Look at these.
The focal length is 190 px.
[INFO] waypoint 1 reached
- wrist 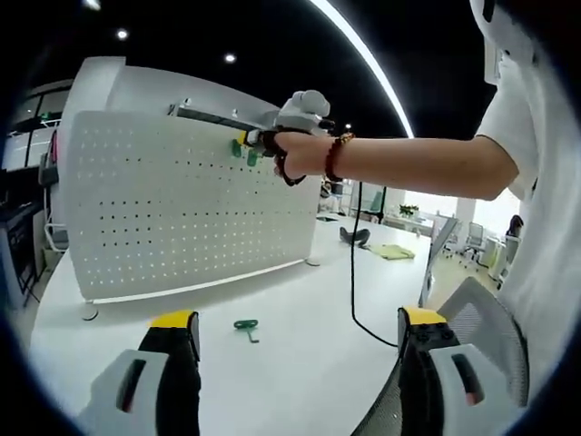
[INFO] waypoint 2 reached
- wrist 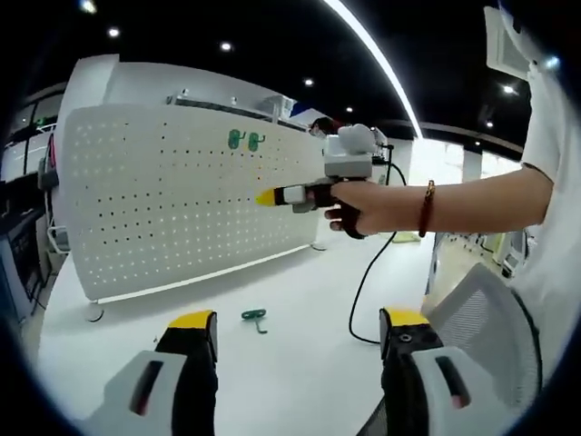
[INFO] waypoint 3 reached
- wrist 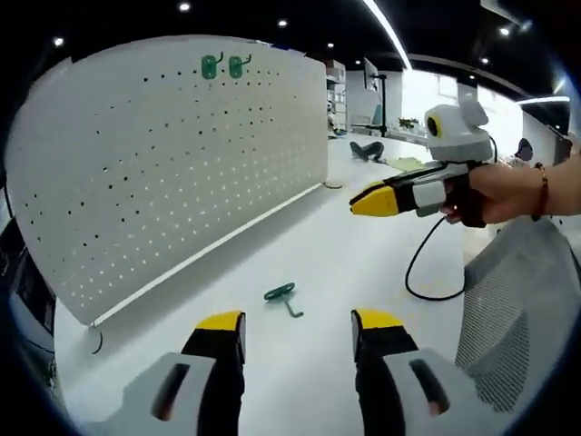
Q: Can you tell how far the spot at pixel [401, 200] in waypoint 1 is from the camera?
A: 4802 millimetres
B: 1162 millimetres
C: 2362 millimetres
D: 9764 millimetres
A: A
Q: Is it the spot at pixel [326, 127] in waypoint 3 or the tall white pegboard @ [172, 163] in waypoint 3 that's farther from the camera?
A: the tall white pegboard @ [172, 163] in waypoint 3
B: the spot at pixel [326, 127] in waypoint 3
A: B
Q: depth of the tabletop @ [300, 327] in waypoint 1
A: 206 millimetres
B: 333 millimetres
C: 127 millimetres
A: B
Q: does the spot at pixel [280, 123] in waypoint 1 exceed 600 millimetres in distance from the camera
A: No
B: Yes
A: A
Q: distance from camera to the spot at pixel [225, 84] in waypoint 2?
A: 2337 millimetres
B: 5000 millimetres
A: A
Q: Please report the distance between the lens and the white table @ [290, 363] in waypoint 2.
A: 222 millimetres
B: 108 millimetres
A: A
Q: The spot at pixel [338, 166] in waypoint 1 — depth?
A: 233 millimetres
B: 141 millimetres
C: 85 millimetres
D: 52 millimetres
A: A
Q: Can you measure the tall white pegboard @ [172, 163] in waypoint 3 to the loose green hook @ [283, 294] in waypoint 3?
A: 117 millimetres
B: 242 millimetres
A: B
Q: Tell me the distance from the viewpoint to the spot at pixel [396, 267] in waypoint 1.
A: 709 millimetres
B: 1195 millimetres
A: A
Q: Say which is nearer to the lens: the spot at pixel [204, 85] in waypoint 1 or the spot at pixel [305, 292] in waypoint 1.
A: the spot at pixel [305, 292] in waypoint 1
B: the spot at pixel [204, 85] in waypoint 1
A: A
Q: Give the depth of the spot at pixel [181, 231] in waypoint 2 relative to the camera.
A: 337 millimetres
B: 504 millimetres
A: A
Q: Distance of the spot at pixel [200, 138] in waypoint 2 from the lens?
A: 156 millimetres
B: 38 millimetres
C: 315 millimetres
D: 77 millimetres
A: C
